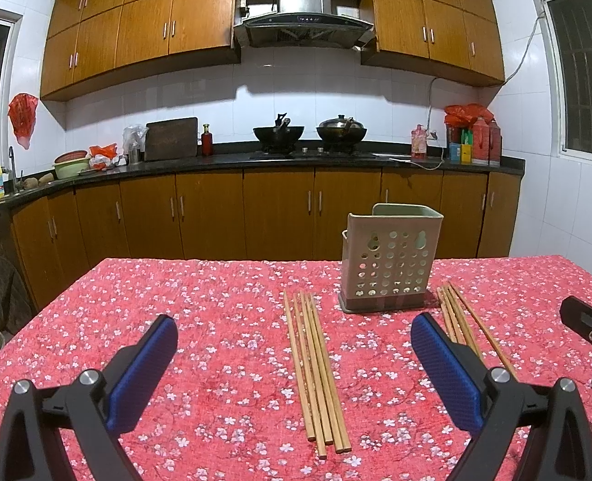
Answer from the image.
Question: Figure out whether point column 471, row 310 or point column 265, row 254 is nearer the camera.
Answer: point column 471, row 310

Question: Is the distance from the camera to point column 230, row 4 greater than the distance to point column 260, row 435?
Answer: Yes.

Question: Tell me how far into the scene point column 275, row 41 sits, measured from the camera. (in m) Round it.
Answer: 1.6

Question: what depth is point column 434, row 180 at
(in m) Round it.
Answer: 1.5

